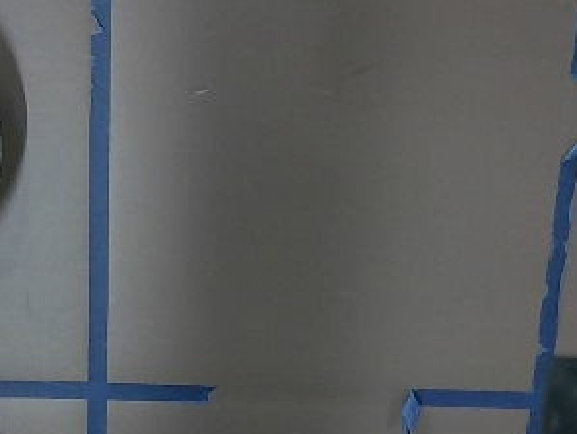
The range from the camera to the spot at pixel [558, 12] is 17.9 inches.
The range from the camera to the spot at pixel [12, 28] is 17.0 inches.
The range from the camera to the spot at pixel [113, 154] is 17.8 inches.
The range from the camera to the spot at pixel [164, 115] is 17.7 inches.
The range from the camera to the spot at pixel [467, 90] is 18.1 inches.
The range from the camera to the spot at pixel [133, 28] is 17.2 inches.
